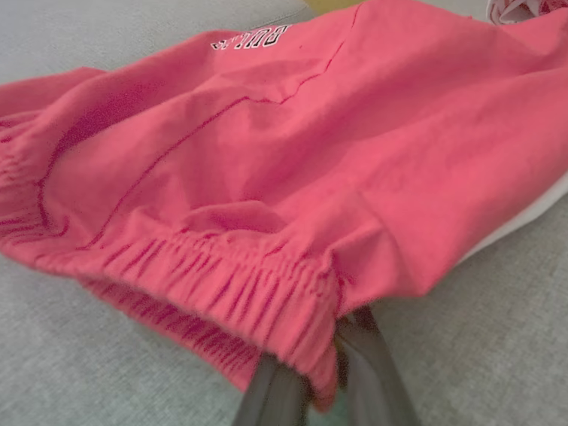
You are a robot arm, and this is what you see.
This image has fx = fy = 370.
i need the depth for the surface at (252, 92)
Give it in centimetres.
Somewhere near 17.1 centimetres.
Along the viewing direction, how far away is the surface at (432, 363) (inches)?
It's about 3.8 inches away.
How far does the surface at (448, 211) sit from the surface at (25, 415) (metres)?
Around 0.144 metres, point to point.
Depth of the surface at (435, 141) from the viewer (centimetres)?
Around 15.3 centimetres.
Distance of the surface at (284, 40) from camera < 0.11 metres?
no
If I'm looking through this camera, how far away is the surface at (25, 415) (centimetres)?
Around 10.1 centimetres.
